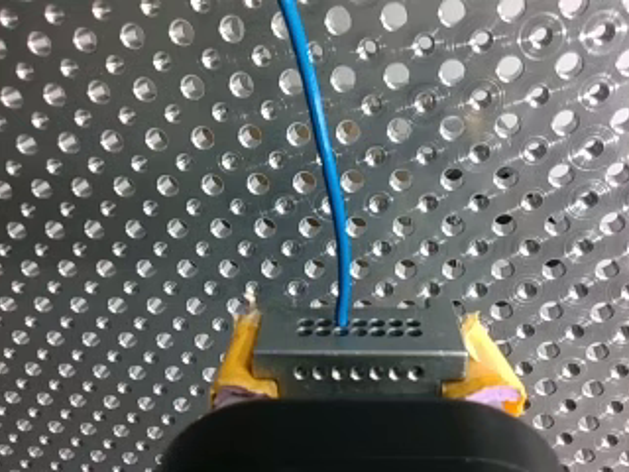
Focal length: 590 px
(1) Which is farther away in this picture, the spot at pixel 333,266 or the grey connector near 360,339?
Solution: the spot at pixel 333,266
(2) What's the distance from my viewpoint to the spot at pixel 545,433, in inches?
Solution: 10.7 in
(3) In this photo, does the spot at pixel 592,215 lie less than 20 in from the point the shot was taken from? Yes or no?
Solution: yes
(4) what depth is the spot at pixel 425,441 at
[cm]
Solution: 8.1 cm
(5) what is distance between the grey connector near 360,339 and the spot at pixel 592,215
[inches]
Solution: 5.6 in
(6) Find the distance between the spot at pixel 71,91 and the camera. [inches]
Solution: 9.8 in
